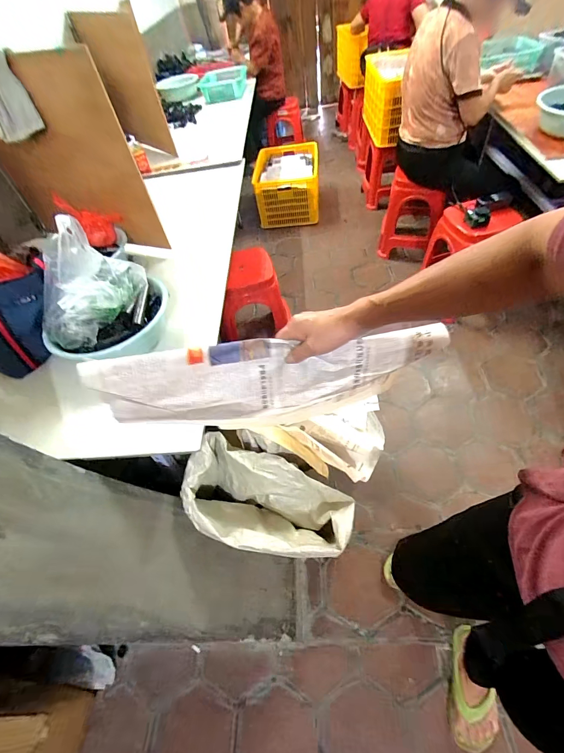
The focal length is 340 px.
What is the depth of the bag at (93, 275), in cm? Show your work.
Edge pixels: (66, 214), (66, 351)
Actual size ≈ 28.6 cm
Apparent size = 351 − 214 = 137 px
Distance = focal length × actual size ÷ apparent size = 340 × 28.6 ÷ 137 = 71.0 cm
